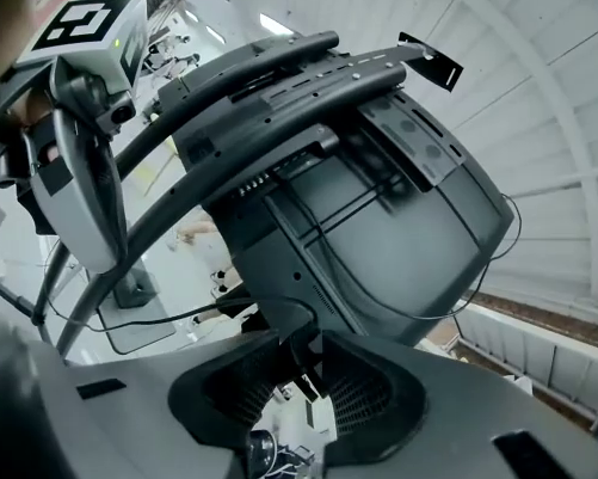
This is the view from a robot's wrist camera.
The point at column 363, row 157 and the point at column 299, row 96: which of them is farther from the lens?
Farther: the point at column 363, row 157
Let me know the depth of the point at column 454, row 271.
The point at column 454, row 271 sits about 0.294 meters away.
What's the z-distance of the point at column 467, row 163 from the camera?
It's roughly 0.358 meters from the lens.
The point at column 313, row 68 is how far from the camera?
It's roughly 0.327 meters from the lens.
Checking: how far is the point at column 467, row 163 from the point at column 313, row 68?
It comes to 0.462 meters.
